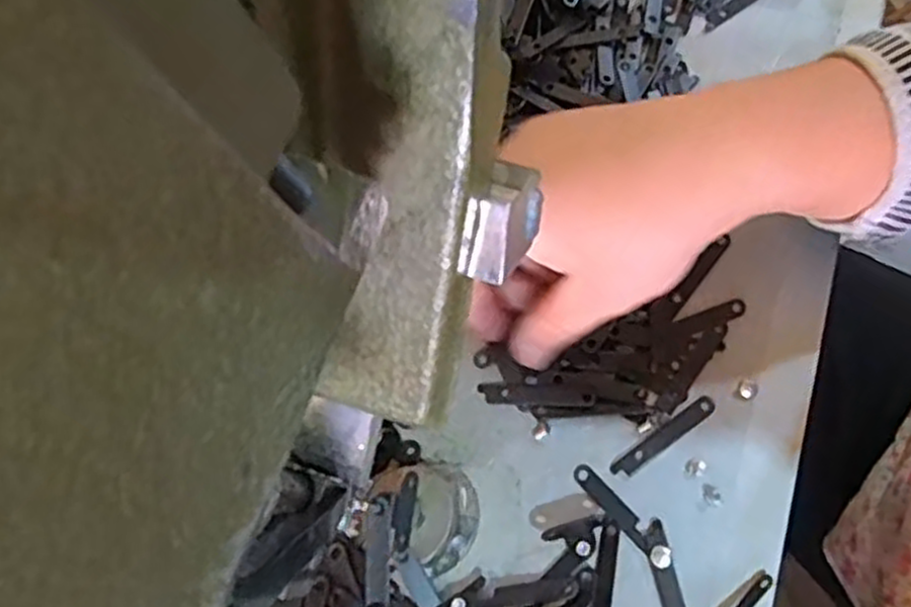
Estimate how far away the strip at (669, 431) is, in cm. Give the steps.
Opposite edges: (612, 473), (711, 398)
Physical size ≈ 5.5 cm
Apparent size = √((711 - 612)² + (473 - 398)²) = 124 px
Focal length ≈ 780 px
Depth = focal length · physical size / apparent size = 780 · 5.5 / 124 = 34.6 cm
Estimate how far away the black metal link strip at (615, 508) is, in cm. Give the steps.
Opposite edges: (574, 470), (647, 546)
Physical size ≈ 4.5 cm
Apparent size = √((647 - 574)² + (546 - 470)²) = 105 px
Depth = focal length · physical size / apparent size = 780 · 4.5 / 105 = 33.4 cm
